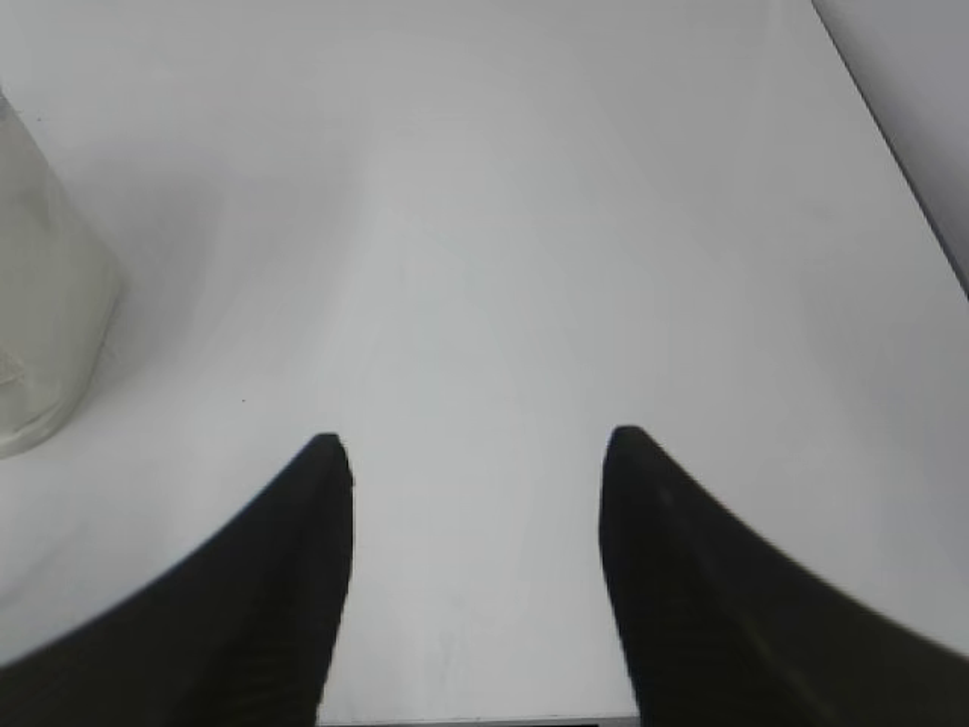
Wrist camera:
(1) What lateral offset separates the bag at (44, 327) from the gripper's fingertips?
Solution: 20.4 cm left
(2) Find the distance between the bag at (44, 327) and the camera.
Solution: about 35.8 cm
